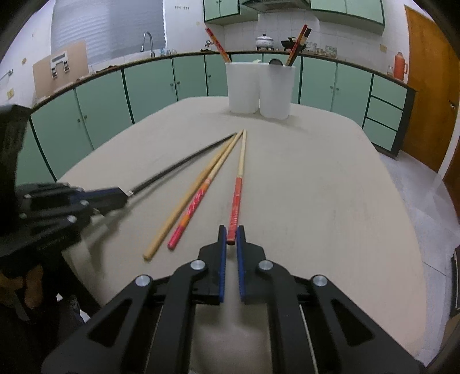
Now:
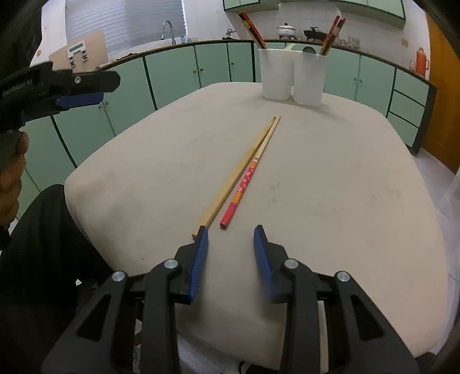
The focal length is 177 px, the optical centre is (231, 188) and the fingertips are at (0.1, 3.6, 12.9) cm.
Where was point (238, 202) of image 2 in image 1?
[186, 224]
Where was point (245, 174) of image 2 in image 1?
[195, 196]
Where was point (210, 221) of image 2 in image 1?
[159, 244]
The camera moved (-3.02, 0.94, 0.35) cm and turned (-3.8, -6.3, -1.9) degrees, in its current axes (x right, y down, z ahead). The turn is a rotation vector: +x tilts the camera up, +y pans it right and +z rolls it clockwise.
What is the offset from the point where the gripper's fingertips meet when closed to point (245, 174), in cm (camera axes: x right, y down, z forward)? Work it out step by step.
Same point in image 1: (195, 196)
Lens distortion: small
With the camera's turn undone = (195, 196) rotated by (3.8, 6.3, 1.9) degrees = (215, 183)
Disparity in x = 215 - 245 = -30 px
Pixels from centre = 215 - 231 = -16 px
Depth = (focal length * move right - pixels from centre * move ahead) / disparity = (177 * (-3.02) - (-16) * 0.35) / (-30) = (-534.54 - (-5.6)) / (-30) = -528.94 / (-30) = 17.6 cm
Right of the camera = (x - centre x) * depth / focal length = (245 - 231) * 17.6 / 177 = 1.4 cm
Down from the camera = (y - centre y) * depth / focal length = (174 - 188) * 17.6 / 177 = -1.4 cm
Offset = (right, down, depth) - fingertips = (1.4, -1.4, 17.6) - (0.1, 3.6, 12.9) = (1.3, -5.0, 4.7) cm
If I closed now, would that point be between the fingertips? no
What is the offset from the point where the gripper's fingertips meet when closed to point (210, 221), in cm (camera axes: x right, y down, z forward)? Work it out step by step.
Same point in image 1: (159, 244)
Lens distortion: too large to triangulate
Depth by eye ~ 14.0 cm
Right of the camera = (x - centre x) * depth / focal length = (210 - 231) * 14.0 / 177 = -1.7 cm
Down from the camera = (y - centre y) * depth / focal length = (221 - 188) * 14.0 / 177 = 2.6 cm
Offset = (right, down, depth) - fingertips = (-1.7, 2.6, 14.0) - (0.1, 3.6, 12.9) = (-1.8, -1.0, 1.1) cm
If I closed now, would that point be between the fingertips? maybe
